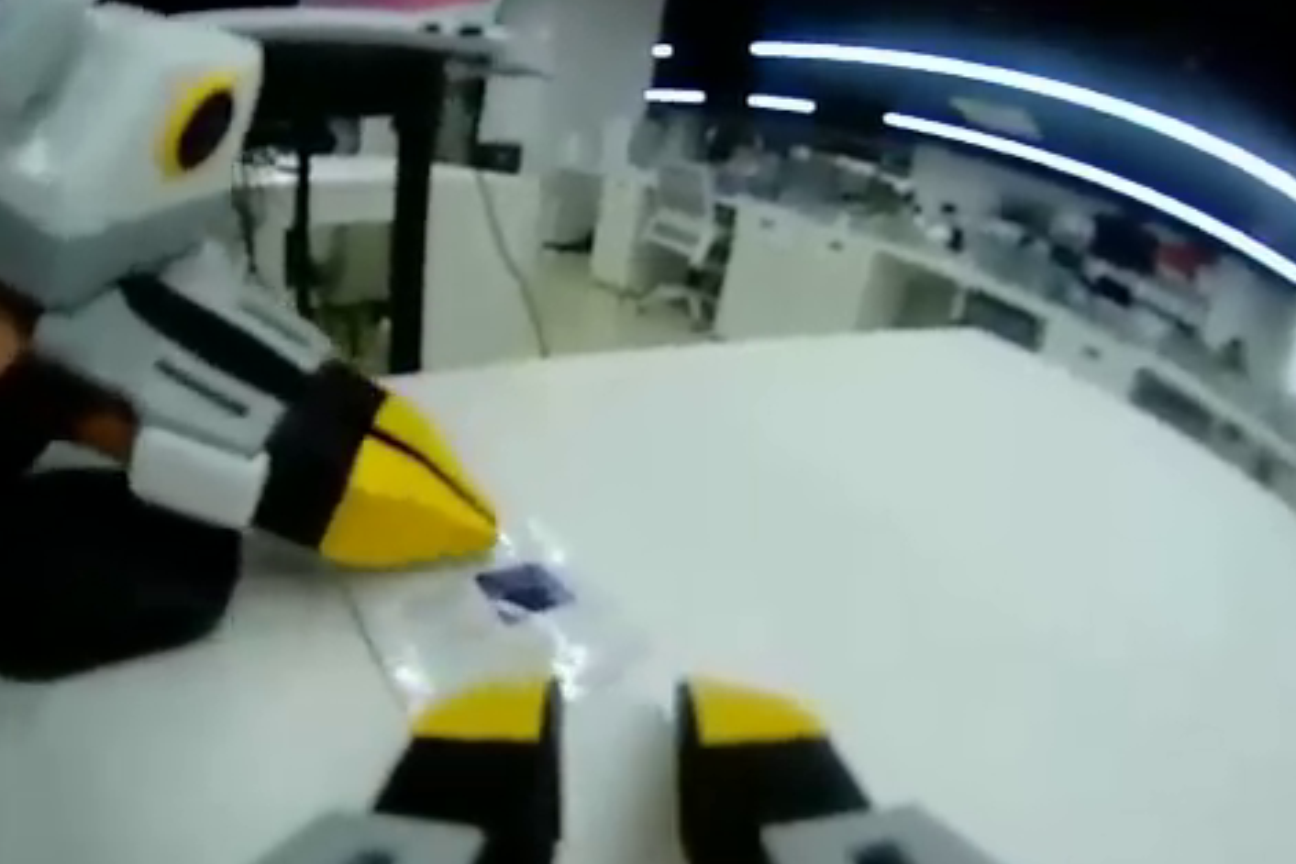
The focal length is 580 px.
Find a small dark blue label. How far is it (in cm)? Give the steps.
Position in the image: (521, 595)
Edges: (480, 587), (565, 587)
Size in the image = 565 - 480 = 85 px
Actual size ≈ 2.6 cm
Distance = focal length × actual size / size in the image = 580 × 2.6 / 85 = 17.7 cm
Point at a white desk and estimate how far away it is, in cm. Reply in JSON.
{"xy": [986, 579], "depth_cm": 19.9}
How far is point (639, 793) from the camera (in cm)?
11.0
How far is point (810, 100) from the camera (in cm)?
441.1
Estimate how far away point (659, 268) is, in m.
3.38
